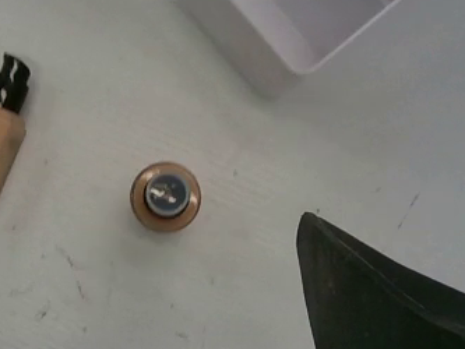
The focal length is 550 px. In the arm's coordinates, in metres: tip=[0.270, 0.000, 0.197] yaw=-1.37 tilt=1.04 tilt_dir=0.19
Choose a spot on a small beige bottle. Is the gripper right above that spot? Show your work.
Small beige bottle: at (164, 197)
Spot straight below the gripper: (142, 239)
Offset right in the picture ≈ 0.009 m
Offset up in the picture ≈ 0.016 m
Picture right, in the arm's axes = (cos(yaw), sin(yaw)) = (cos(-1.37), sin(-1.37)) = (0.199, -0.980)
Picture up, in the arm's axes = (-sin(yaw), cos(yaw)) = (0.980, 0.199)
Move = offset right * picture right + offset up * picture up = 0.009 * (0.199, -0.980) + 0.016 * (0.980, 0.199) = (0.017, -0.006) m
Goal = tip + move = (0.270, 0.000) + (0.017, -0.006) = (0.287, -0.006) m
Length of the move = sqrt(0.017^2 + (-0.006)^2) = 0.018 m
Lined up (within 0.02 m)? 0.018 < 0.02, so yes
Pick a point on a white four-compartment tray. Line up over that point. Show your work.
White four-compartment tray: at (240, 46)
Spot straight below the gripper: (142, 239)
Offset right in the picture ≈ 0.054 m
Offset up in the picture ≈ 0.108 m
Picture right, in the arm's axes = (cos(yaw), sin(yaw)) = (cos(-1.37), sin(-1.37)) = (0.199, -0.980)
Picture up, in the arm's axes = (-sin(yaw), cos(yaw)) = (0.980, 0.199)
Move = offset right * picture right + offset up * picture up = 0.054 * (0.199, -0.980) + 0.108 * (0.980, 0.199) = (0.117, -0.031) m
Goal = tip + move = (0.270, 0.000) + (0.117, -0.031) = (0.387, -0.031) m
Length of the move = sqrt(0.117^2 + (-0.031)^2) = 0.121 m
Already lined up (within 0.02 m)? 0.121 >= 0.02, so no
